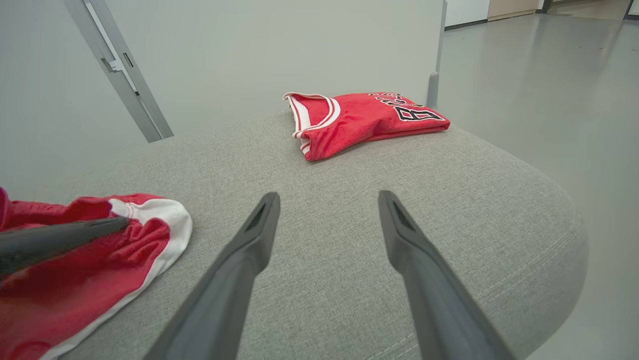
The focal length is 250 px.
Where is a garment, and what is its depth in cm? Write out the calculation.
Pixel: (342, 120)
Endpoints: (295, 126), (448, 126)
Span in pixels = 448 - 295 = 153 px
Real span ≈ 21.8 cm
Distance = focal length · real span / span in pixels = 250 · 21.8 / 153 = 35.6 cm
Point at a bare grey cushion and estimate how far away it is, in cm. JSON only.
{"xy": [497, 218], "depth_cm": 23.2}
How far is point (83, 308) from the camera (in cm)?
17.9
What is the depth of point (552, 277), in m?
0.206
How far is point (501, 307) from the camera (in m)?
0.183
